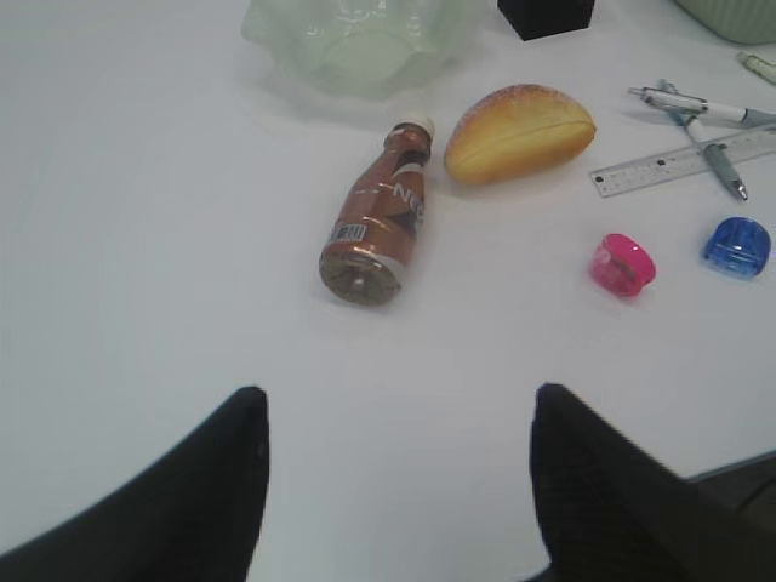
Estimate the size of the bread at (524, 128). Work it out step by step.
Real span ≈ 10.9 cm
Edges: (447, 148), (589, 113)
Span in pixels = sqrt((589 - 447)^2 + (148 - 113)^2) = 146 px
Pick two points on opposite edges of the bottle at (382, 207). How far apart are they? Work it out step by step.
Real span ≈ 5.3 cm
Edges: (348, 196), (422, 221)
Span in pixels = sqrt((422 - 348)^2 + (221 - 196)^2) = 78 px
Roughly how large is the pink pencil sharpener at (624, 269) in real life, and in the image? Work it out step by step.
Real span ≈ 3.8 cm
Edges: (600, 245), (643, 288)
Span in pixels = sqrt((643 - 600)^2 + (288 - 245)^2) = 61 px
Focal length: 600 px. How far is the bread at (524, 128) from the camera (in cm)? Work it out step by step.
Distance from the camera = focal length * real span / span in pixels = 600 * 10.9 / 146 = 44.8 cm
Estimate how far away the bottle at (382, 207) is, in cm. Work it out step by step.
Distance from the camera = focal length * real span / span in pixels = 600 * 5.3 / 78 = 40.8 cm
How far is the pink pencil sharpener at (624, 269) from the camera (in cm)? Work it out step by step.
Distance from the camera = focal length * real span / span in pixels = 600 * 3.8 / 61 = 37.4 cm
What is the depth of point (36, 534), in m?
0.34
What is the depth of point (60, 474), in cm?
35.5
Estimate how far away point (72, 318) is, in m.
0.42
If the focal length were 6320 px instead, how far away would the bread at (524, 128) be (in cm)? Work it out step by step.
Distance from the camera = focal length * real span / span in pixels = 6320 * 10.9 / 146 = 471.8 cm
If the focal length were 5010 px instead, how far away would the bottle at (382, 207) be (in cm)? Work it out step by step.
Distance from the camera = focal length * real span / span in pixels = 5010 * 5.3 / 78 = 340.4 cm
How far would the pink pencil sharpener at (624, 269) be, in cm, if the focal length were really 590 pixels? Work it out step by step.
Distance from the camera = focal length * real span / span in pixels = 590 * 3.8 / 61 = 36.8 cm
